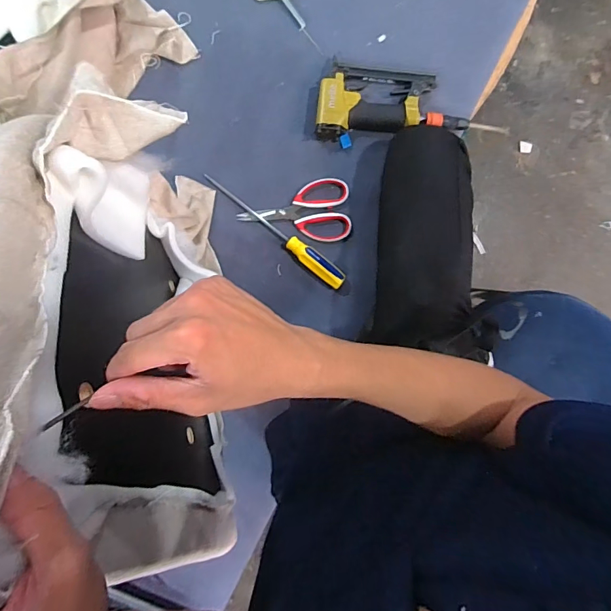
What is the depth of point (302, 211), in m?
0.713
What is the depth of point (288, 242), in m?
0.696
